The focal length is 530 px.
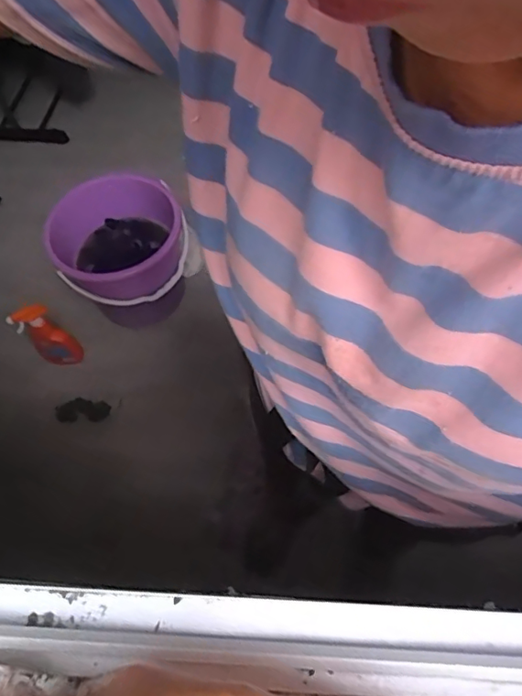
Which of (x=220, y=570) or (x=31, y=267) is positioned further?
(x=31, y=267)

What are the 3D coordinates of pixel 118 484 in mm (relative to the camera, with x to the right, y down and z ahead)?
(-340, 327, 1263)

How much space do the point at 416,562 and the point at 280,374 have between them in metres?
1.255

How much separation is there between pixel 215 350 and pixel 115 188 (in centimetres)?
48.8

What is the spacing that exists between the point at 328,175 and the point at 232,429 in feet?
3.881

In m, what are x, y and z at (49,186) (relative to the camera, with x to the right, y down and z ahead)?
(-0.696, -0.533, 1.747)

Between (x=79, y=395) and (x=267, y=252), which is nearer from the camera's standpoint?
(x=267, y=252)

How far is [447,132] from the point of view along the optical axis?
0.496 feet

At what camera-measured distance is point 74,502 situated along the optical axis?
4.026 ft

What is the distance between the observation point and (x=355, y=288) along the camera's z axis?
0.219 m

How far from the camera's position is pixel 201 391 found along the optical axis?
1405 millimetres

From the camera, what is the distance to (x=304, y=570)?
1.064 metres

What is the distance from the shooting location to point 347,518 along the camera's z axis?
43.92 inches

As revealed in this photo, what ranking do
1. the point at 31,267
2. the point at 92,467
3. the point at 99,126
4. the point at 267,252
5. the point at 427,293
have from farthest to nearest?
the point at 99,126
the point at 31,267
the point at 92,467
the point at 267,252
the point at 427,293

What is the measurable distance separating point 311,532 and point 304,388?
882 mm

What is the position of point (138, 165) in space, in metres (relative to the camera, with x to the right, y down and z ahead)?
(-0.395, -0.591, 1.712)

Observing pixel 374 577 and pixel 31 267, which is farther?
pixel 31 267

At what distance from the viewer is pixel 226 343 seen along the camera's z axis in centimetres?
145.3

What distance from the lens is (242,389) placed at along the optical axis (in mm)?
1394

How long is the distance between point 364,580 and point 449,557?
448mm

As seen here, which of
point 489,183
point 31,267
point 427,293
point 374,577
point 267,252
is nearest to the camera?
point 489,183

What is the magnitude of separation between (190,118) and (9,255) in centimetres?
158.7

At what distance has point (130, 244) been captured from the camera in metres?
1.419
